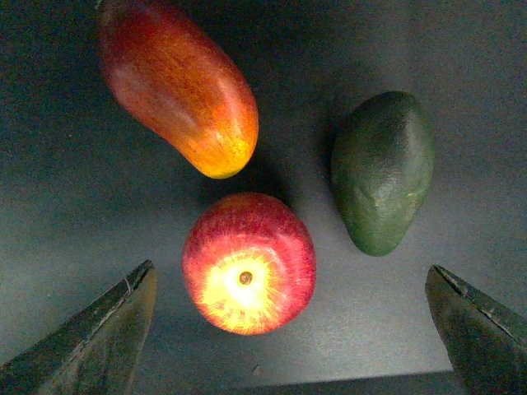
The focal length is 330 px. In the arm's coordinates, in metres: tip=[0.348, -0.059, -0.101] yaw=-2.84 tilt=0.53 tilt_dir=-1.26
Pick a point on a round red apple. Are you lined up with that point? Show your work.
Round red apple: at (249, 263)
Going straight down, the gripper lands at: (278, 247)
Offset right in the picture ~ -0.015 m
Offset up in the picture ~ -0.009 m
Picture right, in the arm's axes = (cos(yaw), sin(yaw)) = (cos(-2.84), sin(-2.84)) = (-0.955, -0.297)
Picture up, in the arm's axes = (-sin(yaw), cos(yaw)) = (0.297, -0.955)
Move = offset right * picture right + offset up * picture up = -0.015 * (-0.955, -0.297) + (-0.009) * (0.297, -0.955) = (0.012, 0.013) m
New position = tip + move = (0.348, -0.059) + (0.012, 0.013) = (0.360, -0.046) m
Length of the move = sqrt(0.012**2 + 0.013**2) = 0.018 m
Lined up (within 0.02 m)? 0.018 < 0.02, so yes
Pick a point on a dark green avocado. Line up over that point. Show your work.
Dark green avocado: at (383, 173)
Going straight down, the gripper lands at: (278, 247)
Offset right in the picture ~ 0.054 m
Offset up in the picture ~ 0.039 m
Picture right, in the arm's axes = (cos(yaw), sin(yaw)) = (cos(-2.84), sin(-2.84)) = (-0.955, -0.297)
Picture up, in the arm's axes = (-sin(yaw), cos(yaw)) = (0.297, -0.955)
Move = offset right * picture right + offset up * picture up = 0.054 * (-0.955, -0.297) + 0.039 * (0.297, -0.955) = (-0.040, -0.053) m
New position = tip + move = (0.348, -0.059) + (-0.040, -0.053) = (0.308, -0.112) m
Length of the move = sqrt((-0.040)**2 + (-0.053)**2) = 0.066 m
Lined up before moving (within 0.02 m)? 0.066 >= 0.02, so no
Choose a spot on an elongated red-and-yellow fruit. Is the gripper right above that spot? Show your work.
Elongated red-and-yellow fruit: at (182, 82)
Going straight down, the gripper lands at: (278, 247)
Offset right in the picture ~ -0.052 m
Offset up in the picture ~ 0.084 m
Picture right, in the arm's axes = (cos(yaw), sin(yaw)) = (cos(-2.84), sin(-2.84)) = (-0.955, -0.297)
Picture up, in the arm's axes = (-sin(yaw), cos(yaw)) = (0.297, -0.955)
Move = offset right * picture right + offset up * picture up = -0.052 * (-0.955, -0.297) + 0.084 * (0.297, -0.955) = (0.075, -0.065) m
New position = tip + move = (0.348, -0.059) + (0.075, -0.065) = (0.423, -0.124) m
Length of the move = sqrt(0.075**2 + (-0.065)**2) = 0.099 m
Lined up (within 0.02 m)? 0.099 >= 0.02, so no
